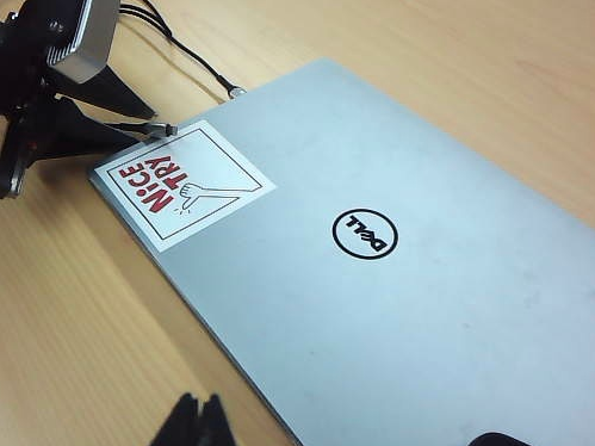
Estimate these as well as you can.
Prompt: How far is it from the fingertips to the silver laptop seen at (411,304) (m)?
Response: 0.227 metres

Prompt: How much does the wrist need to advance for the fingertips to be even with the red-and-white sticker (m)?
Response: 0.257 metres

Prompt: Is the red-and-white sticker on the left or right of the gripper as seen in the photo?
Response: Left

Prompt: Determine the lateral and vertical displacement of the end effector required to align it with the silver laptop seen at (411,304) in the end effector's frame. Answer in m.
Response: 0.093 metres to the right; 0.122 metres down

